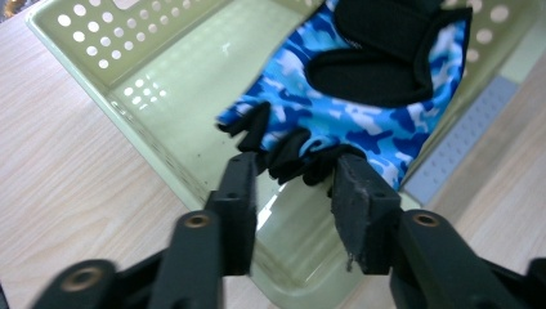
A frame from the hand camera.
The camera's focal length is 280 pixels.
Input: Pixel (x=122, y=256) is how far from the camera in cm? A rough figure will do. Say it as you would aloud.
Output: Twenty centimetres
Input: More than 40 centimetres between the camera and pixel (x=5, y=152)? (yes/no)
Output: No
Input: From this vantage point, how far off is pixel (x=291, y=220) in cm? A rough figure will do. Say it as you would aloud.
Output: Twenty centimetres
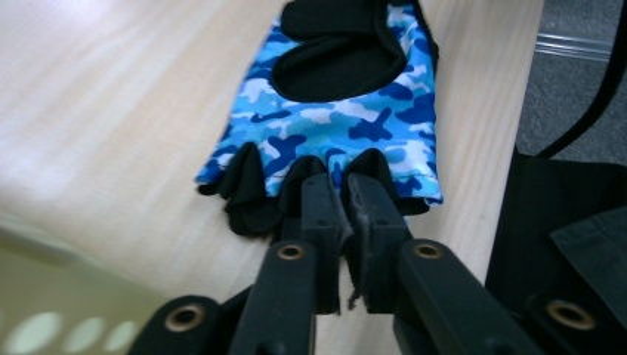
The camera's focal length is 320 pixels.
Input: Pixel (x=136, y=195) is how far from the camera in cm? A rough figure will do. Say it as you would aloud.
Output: Fifteen centimetres
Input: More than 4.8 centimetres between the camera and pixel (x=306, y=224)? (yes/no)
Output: Yes
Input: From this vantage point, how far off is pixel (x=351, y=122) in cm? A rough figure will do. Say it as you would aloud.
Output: Thirteen centimetres
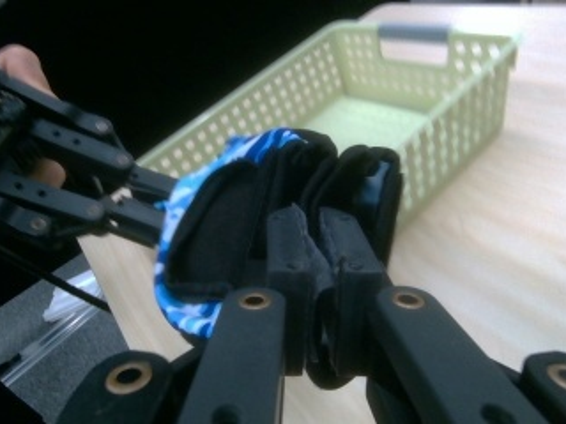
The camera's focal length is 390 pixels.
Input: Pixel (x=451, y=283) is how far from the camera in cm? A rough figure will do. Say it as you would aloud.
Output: Twenty-six centimetres
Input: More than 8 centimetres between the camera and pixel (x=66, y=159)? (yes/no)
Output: Yes
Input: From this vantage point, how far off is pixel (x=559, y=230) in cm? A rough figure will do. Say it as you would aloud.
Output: Twenty-six centimetres
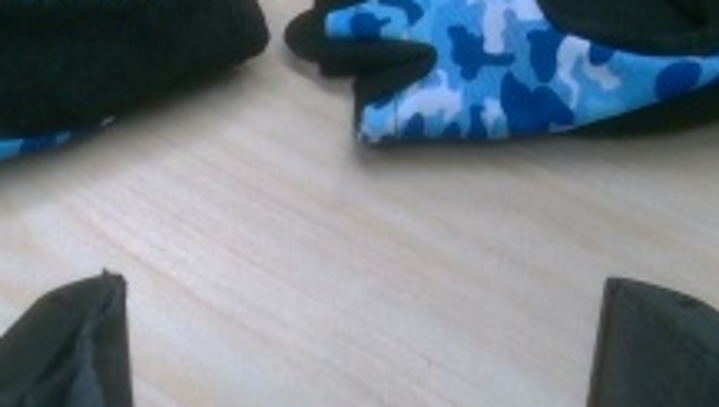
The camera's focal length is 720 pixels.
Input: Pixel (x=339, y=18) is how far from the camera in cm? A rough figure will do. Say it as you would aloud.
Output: Seventeen centimetres
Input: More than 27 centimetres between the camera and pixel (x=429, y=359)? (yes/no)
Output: No
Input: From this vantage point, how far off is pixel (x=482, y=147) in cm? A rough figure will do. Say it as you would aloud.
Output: Seventeen centimetres
